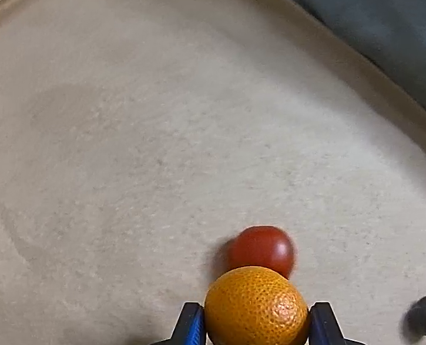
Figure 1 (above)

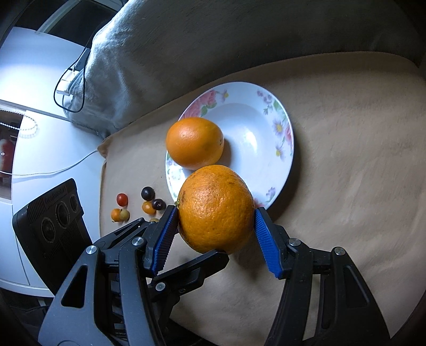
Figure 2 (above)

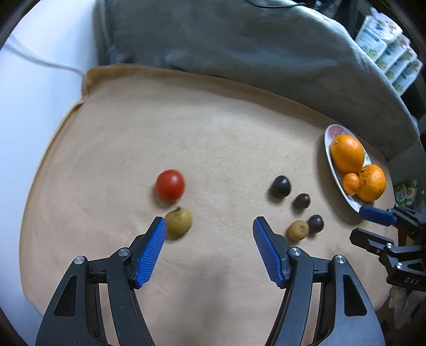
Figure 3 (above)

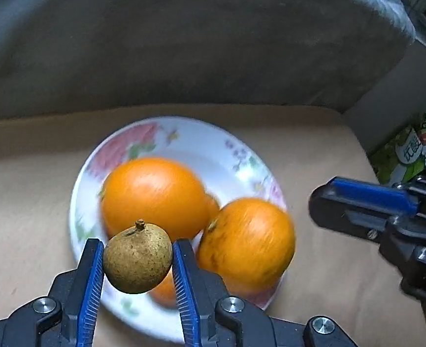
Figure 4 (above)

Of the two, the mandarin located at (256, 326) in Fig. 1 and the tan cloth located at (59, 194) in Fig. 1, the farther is the tan cloth.
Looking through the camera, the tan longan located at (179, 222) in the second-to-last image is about fifteen centimetres away.
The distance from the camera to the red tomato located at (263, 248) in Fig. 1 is sixteen centimetres.
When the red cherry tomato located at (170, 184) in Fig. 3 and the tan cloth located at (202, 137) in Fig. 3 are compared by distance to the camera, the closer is the red cherry tomato.
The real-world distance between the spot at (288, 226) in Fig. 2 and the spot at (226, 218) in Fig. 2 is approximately nine centimetres.
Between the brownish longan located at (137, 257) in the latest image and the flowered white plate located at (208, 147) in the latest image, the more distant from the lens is the flowered white plate.
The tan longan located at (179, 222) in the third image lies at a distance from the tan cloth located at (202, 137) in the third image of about eleven centimetres.
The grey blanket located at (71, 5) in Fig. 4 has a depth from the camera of fifteen centimetres.
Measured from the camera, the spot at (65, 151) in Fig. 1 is seventeen centimetres away.
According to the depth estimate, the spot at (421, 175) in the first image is twenty-seven centimetres from the camera.
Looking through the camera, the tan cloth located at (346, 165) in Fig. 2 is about thirteen centimetres away.
